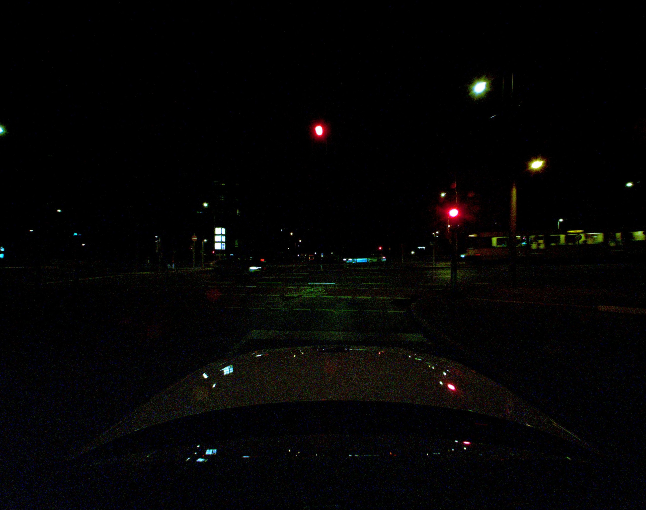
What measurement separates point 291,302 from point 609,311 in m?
8.16

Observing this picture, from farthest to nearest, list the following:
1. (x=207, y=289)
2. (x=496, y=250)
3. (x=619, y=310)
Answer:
(x=496, y=250)
(x=207, y=289)
(x=619, y=310)

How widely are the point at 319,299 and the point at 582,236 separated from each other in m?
28.0

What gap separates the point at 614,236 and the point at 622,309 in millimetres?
28545

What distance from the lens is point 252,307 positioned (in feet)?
23.5

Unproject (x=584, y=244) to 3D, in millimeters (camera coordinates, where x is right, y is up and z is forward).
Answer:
(25899, 899, 24329)

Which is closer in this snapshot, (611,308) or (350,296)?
(611,308)

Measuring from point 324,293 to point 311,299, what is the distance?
1.35 meters

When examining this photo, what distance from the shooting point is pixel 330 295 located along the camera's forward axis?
30.5 ft

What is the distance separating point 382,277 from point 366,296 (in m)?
7.43

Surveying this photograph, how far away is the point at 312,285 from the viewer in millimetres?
12638

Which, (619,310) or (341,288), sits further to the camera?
(341,288)

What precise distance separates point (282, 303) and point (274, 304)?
287 mm

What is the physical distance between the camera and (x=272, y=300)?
8.21m

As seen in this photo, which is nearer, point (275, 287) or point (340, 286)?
point (275, 287)

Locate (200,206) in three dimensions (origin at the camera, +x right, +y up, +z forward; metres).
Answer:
(-31.62, 11.46, 59.95)

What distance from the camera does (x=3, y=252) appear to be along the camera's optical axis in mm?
55867

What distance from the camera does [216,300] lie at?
836cm

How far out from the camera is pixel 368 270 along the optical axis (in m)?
21.9

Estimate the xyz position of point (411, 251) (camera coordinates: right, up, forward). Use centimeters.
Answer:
(2097, 44, 6015)

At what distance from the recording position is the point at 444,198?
4909 cm

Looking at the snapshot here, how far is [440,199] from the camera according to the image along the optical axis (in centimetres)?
5057

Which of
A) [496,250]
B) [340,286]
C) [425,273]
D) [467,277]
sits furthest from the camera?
[496,250]
